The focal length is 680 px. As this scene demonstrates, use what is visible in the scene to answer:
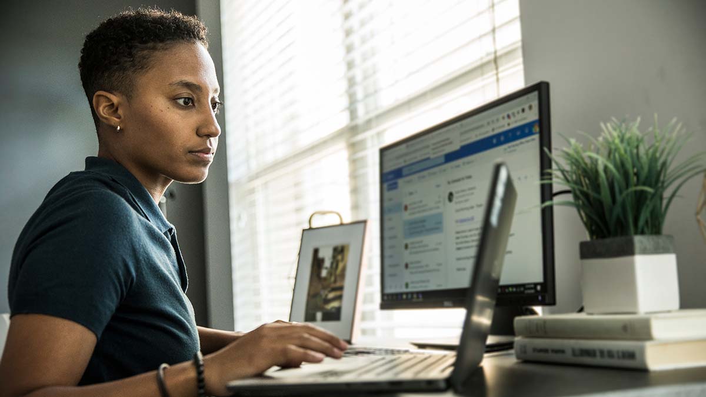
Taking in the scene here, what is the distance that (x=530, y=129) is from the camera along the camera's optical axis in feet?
3.70

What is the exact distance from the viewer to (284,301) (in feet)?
9.13

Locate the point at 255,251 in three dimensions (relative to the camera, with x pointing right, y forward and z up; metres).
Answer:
(-0.45, 3.12, -0.24)

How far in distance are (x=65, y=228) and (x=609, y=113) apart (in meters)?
0.92

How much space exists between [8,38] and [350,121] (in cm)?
189

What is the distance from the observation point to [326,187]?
8.29 feet

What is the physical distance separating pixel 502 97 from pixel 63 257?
2.46 ft

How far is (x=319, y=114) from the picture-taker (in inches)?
103

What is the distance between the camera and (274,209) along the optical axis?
296 centimetres

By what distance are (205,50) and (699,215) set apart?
96cm

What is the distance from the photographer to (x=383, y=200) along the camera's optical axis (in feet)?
5.16

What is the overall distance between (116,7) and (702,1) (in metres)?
2.98

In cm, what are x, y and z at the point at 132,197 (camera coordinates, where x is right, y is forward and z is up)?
(-38, 117, 0)

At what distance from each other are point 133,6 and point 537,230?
115 inches

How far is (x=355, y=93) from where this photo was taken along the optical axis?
2383 millimetres

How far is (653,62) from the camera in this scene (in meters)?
1.13

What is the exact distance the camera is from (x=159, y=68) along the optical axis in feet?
4.30

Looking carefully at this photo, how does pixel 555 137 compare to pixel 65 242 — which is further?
pixel 555 137

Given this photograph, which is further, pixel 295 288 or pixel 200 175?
pixel 295 288

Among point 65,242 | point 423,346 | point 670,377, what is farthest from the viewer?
point 423,346

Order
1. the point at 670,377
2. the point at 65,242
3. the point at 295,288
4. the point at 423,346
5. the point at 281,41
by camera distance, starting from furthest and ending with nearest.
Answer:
the point at 281,41
the point at 295,288
the point at 423,346
the point at 65,242
the point at 670,377

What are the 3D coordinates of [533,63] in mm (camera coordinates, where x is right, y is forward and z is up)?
(381, 1435, 285)

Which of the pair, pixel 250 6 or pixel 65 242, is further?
pixel 250 6
